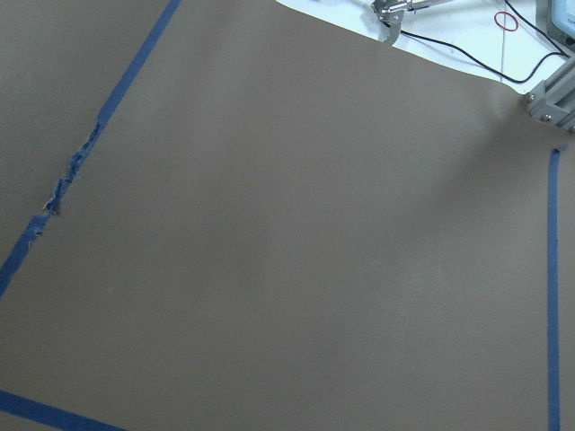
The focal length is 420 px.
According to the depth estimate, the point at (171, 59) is 36.8 cm from the camera.
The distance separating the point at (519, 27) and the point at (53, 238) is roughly 70.3 cm.
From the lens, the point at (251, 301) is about 29.7 cm away.
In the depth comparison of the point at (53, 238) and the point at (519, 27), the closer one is the point at (53, 238).
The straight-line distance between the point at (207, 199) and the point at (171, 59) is 14.0 cm.
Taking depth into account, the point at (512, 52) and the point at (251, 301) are 57.0 cm apart.
